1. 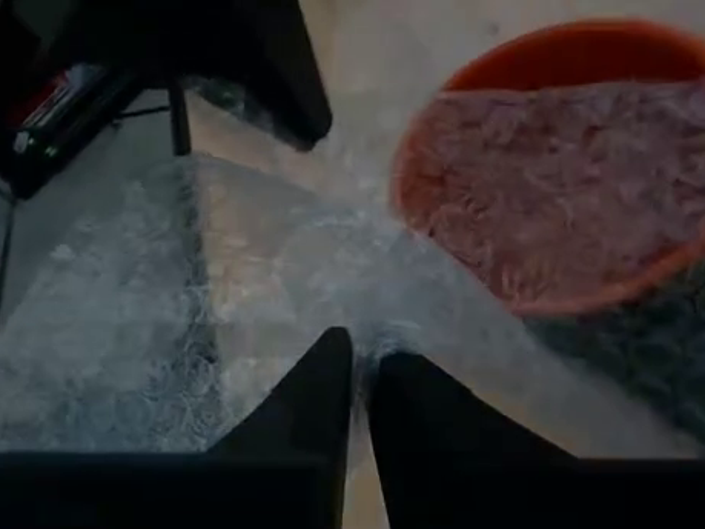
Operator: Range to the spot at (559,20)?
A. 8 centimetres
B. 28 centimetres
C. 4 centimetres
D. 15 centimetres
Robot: B
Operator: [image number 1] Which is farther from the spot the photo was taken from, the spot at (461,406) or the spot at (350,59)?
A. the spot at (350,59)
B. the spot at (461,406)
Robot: A
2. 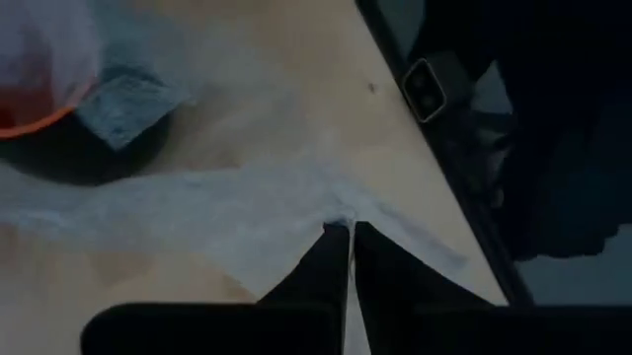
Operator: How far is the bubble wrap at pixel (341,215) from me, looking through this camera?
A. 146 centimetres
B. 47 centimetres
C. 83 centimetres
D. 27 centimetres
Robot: D
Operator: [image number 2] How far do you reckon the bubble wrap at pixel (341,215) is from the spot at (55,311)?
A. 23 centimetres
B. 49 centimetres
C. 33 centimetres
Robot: A
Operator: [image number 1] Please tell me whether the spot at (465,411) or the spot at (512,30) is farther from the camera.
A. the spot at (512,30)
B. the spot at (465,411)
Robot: A
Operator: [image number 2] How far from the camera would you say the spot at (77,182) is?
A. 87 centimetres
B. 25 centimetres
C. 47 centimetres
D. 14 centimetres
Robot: B
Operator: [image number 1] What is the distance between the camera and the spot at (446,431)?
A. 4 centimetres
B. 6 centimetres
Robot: B
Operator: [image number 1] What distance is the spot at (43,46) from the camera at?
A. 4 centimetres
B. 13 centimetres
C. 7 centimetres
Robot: B
